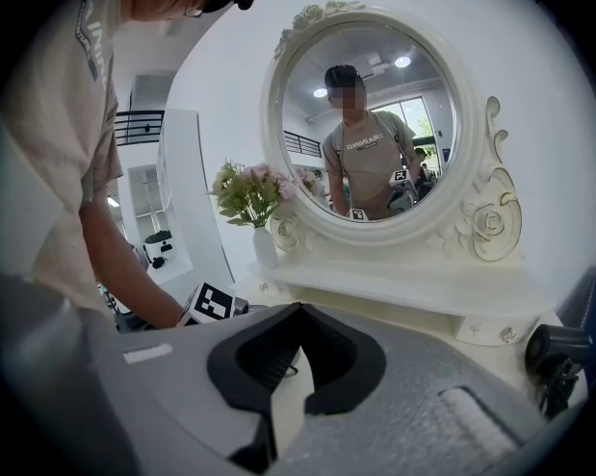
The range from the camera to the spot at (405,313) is 253 mm.
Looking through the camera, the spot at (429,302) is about 170 mm away.
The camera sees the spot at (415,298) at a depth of 190 mm.
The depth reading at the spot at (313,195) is 413 mm.
